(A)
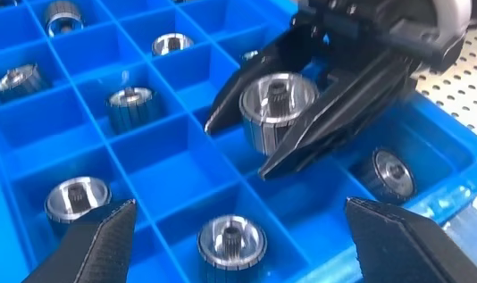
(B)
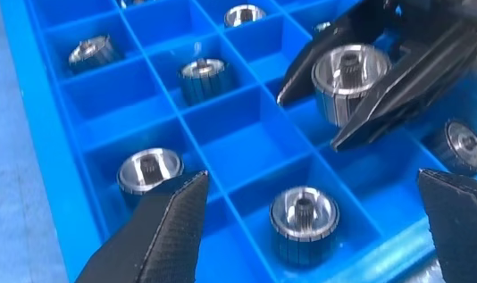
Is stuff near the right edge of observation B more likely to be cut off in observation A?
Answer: no
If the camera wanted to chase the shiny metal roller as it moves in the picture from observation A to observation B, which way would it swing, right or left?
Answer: right
